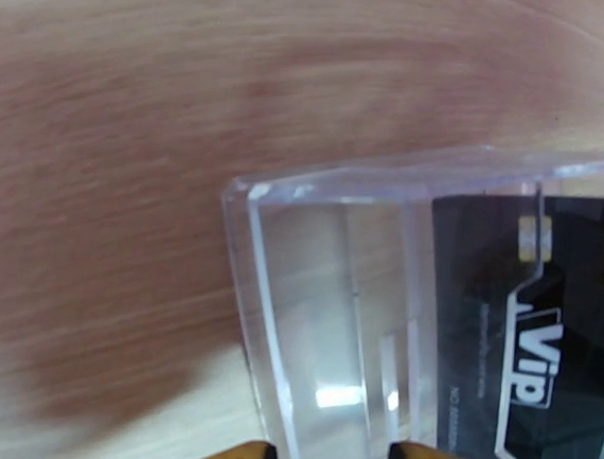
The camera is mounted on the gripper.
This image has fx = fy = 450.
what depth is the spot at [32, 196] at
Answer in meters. 0.084 m
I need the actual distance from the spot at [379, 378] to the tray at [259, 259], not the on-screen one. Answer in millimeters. 59 mm
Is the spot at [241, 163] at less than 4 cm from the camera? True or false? false
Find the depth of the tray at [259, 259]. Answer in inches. 4.4 in
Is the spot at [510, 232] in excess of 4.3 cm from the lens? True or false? true
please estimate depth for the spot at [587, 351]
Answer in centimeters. 9.3 cm
